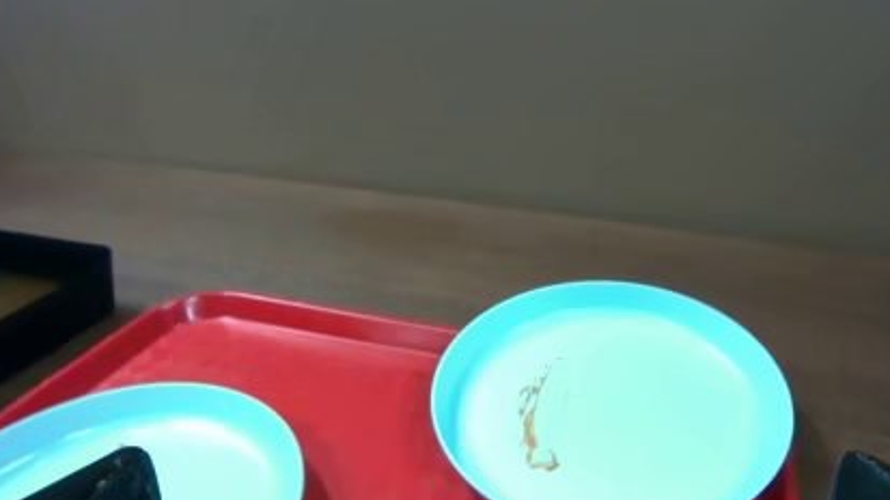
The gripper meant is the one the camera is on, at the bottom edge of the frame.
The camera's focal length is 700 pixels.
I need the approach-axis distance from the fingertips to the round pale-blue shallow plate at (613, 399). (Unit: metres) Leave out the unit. 0.25
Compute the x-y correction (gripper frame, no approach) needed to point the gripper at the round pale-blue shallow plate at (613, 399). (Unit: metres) right by 0.07, down by 0.18
